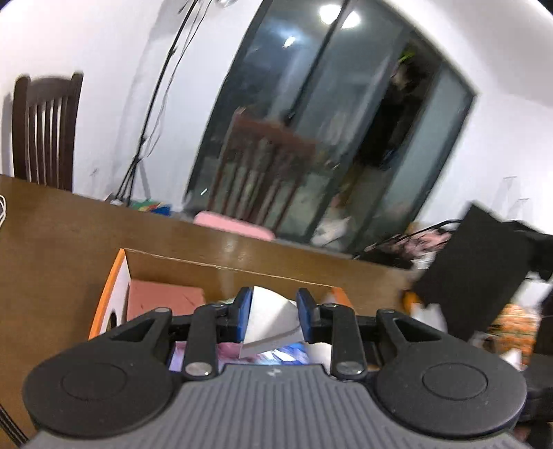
Q1. Camera-to-surface at 91,242 range?
(A) 1ft (B) 2ft (C) 5ft
A1. (A) 1ft

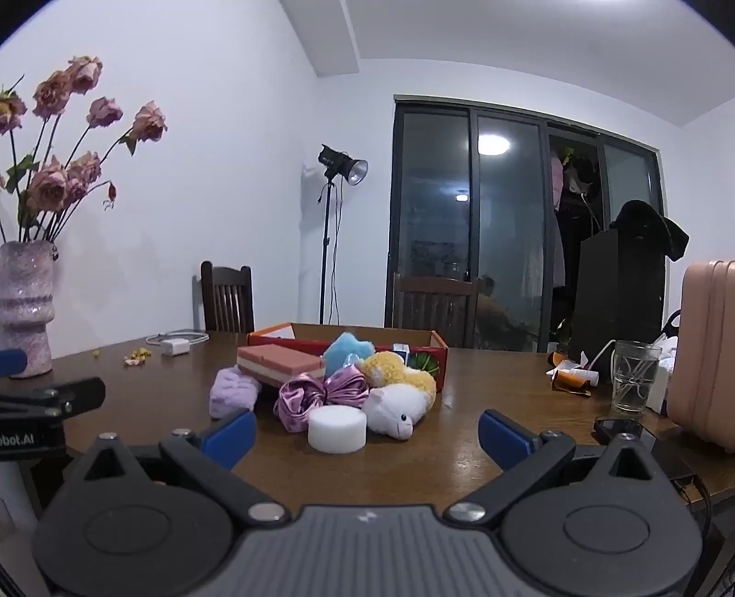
Q2. Camera-to-surface at 500,131 range?
(A) 14ft (B) 26ft (C) 51ft (D) 7ft
A2. (D) 7ft

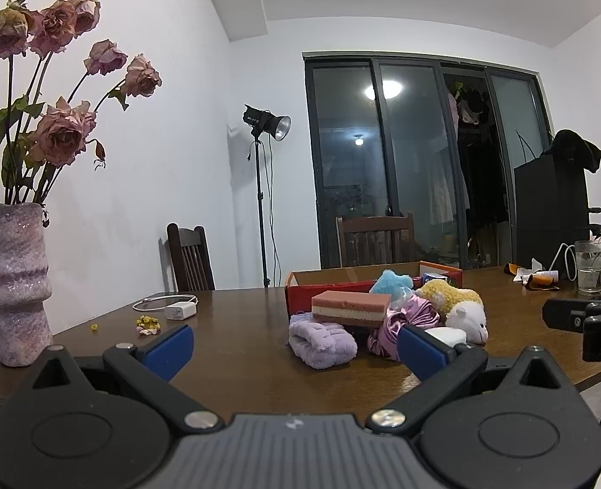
Q3. Camera-to-surface at 503,229 range?
(A) 5ft (B) 8ft (C) 3ft
A3. (B) 8ft

